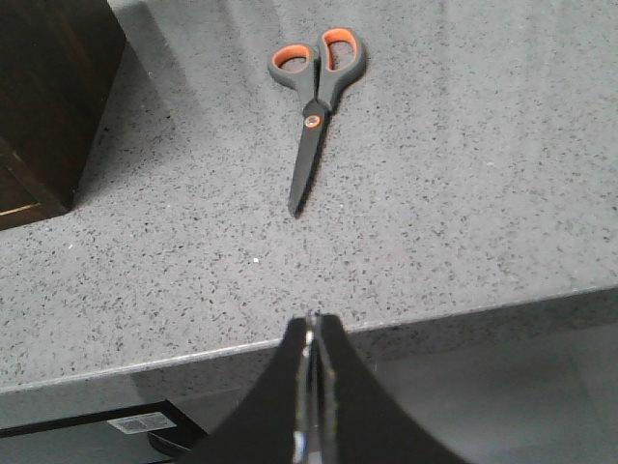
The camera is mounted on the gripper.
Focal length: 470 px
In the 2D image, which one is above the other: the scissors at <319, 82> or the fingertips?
the scissors at <319, 82>
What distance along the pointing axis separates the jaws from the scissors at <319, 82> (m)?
0.276
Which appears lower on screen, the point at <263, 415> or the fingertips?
the point at <263, 415>
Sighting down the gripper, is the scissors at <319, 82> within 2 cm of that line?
no
